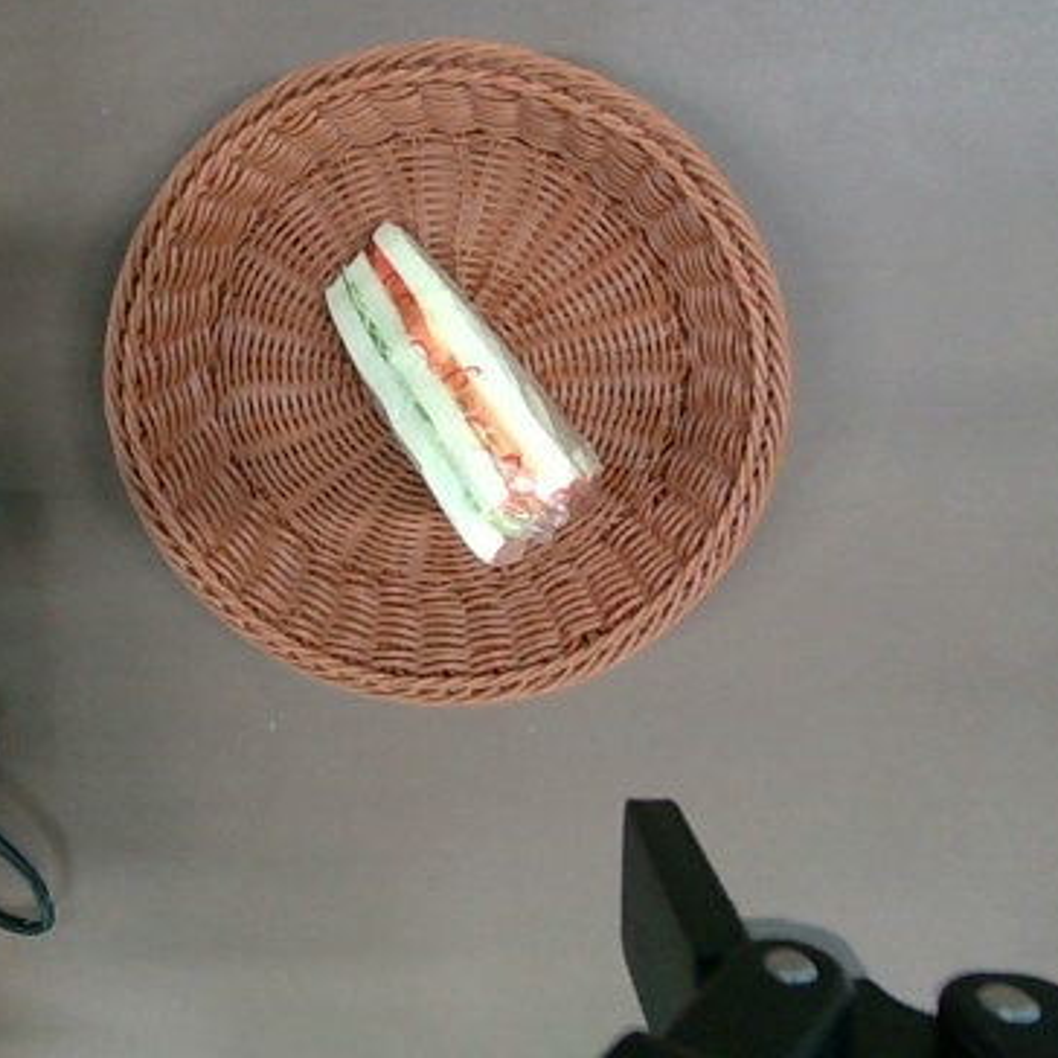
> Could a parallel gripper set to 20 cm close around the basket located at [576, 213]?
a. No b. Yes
a
